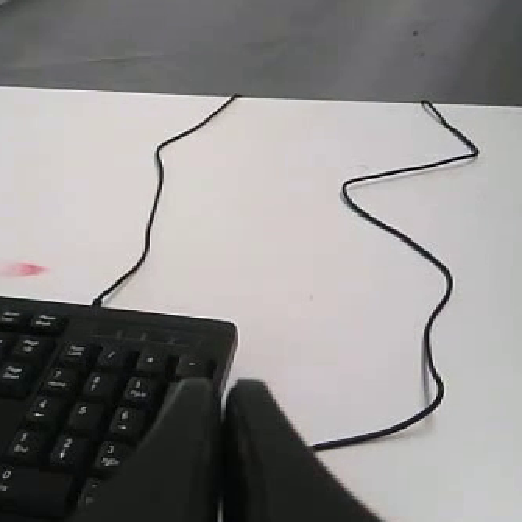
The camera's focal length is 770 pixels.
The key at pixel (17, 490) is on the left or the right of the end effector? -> Pretty sure it's left.
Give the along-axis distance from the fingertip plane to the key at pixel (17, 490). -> It's 14.5 centimeters.
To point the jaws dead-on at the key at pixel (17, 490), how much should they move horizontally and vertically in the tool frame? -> Move 7.4 centimeters to the left and 11.2 centimeters down.
